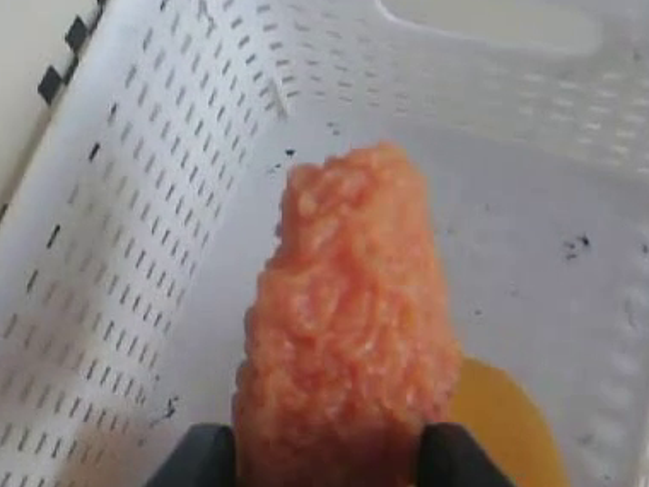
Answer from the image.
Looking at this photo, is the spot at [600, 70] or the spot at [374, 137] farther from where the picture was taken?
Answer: Of the two, the spot at [600, 70] and the spot at [374, 137], the farther is the spot at [374, 137].
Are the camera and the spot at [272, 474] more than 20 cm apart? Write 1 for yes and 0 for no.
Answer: 0
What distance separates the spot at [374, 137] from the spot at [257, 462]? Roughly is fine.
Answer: The straight-line distance between the spot at [374, 137] and the spot at [257, 462] is 16 cm.
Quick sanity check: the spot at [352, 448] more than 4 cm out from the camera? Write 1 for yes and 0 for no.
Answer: 1
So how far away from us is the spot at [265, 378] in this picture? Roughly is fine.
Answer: The photo places the spot at [265, 378] at a depth of 11 cm.
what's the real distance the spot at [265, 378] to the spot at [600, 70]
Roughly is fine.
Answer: The 3D distance between the spot at [265, 378] and the spot at [600, 70] comes to 14 cm.
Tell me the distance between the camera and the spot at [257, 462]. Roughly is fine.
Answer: The scene depth at the spot at [257, 462] is 11 cm.
